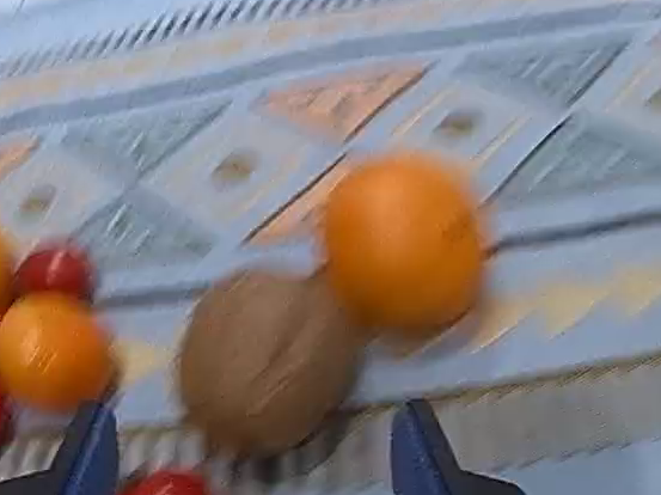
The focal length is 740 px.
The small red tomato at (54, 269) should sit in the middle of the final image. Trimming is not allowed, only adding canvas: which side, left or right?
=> left
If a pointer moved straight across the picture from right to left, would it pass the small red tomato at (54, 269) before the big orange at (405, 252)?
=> no
